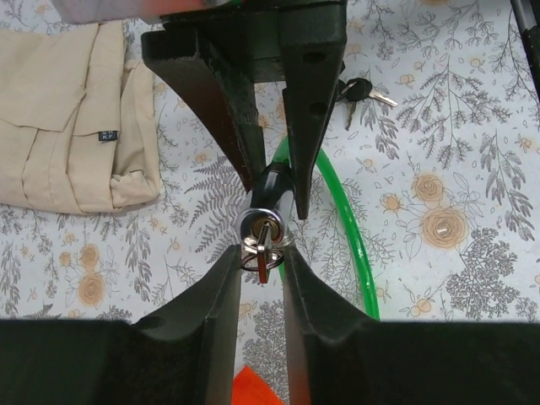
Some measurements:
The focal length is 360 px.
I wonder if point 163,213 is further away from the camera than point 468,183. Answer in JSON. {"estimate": true}
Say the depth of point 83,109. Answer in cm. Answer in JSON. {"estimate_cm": 43.9}
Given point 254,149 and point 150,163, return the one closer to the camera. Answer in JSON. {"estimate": "point 254,149"}
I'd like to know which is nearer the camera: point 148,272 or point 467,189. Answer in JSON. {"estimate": "point 467,189"}
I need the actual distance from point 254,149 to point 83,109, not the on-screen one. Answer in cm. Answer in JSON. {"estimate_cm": 34.3}
